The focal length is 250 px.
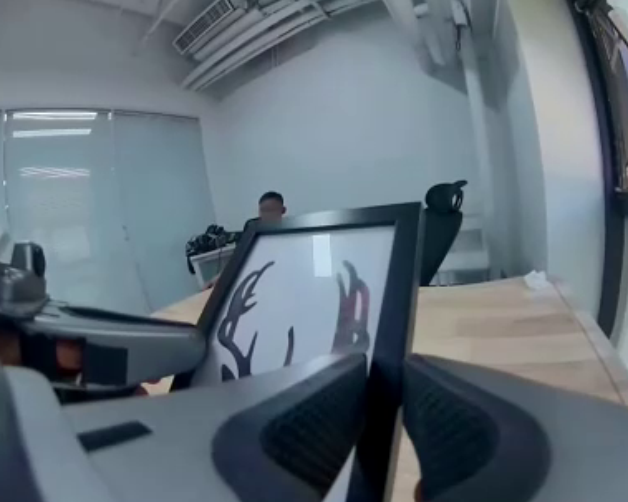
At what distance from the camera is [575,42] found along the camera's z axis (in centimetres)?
39.7

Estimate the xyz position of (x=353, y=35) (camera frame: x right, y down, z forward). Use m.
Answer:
(0.261, -2.071, 1.901)

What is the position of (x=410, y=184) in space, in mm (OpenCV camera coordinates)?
(809, -573, 1971)

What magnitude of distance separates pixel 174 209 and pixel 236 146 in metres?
1.014

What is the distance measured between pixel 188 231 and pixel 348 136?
82.45 inches

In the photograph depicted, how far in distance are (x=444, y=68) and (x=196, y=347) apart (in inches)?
94.24

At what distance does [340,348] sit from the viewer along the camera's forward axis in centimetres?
12.5

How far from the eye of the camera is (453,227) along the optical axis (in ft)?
3.034

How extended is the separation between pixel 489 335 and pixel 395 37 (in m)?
2.505

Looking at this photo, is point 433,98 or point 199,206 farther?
point 199,206

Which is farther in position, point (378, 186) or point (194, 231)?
point (194, 231)

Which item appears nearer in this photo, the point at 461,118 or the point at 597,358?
the point at 597,358

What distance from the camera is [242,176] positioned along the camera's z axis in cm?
297.1

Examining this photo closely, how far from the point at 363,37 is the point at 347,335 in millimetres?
2715

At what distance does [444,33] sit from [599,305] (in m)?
1.775

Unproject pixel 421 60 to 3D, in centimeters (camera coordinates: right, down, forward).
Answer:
(75.3, -148.8, 148.1)

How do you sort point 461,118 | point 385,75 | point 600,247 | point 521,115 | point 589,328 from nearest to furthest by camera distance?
point 589,328
point 600,247
point 521,115
point 461,118
point 385,75

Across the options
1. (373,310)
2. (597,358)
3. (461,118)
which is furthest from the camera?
(461,118)

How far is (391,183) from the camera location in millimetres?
2056

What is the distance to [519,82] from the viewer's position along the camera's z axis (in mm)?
725

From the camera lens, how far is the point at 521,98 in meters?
0.761

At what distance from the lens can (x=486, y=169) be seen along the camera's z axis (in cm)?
122.7

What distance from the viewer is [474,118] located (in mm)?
1212
